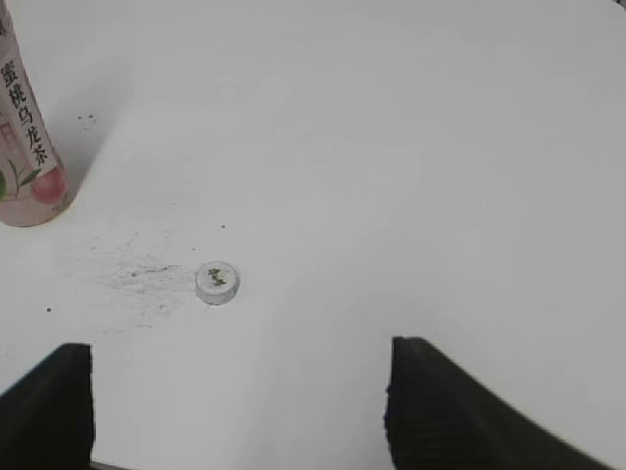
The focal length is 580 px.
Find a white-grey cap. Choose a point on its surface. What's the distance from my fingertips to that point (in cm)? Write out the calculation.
Where the fingertips would meet: at (244, 384), depth ≈ 12.1 cm
White-grey cap: at (217, 278), depth ≈ 39.4 cm
Ahead = object depth - fingertip depth = 39.4 - 12.1 = 27.3 cm
Right of the fingertips ≈ -2.1 cm
Down from the fingertips ≈ -1.4 cm
Total distance = √(ahead² + right² + down²) = √(27.3² + (-2.1)² + (-1.4)²) = 27.4 cm
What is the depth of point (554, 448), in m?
0.079
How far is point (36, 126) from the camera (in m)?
0.389
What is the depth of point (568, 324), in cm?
38.1
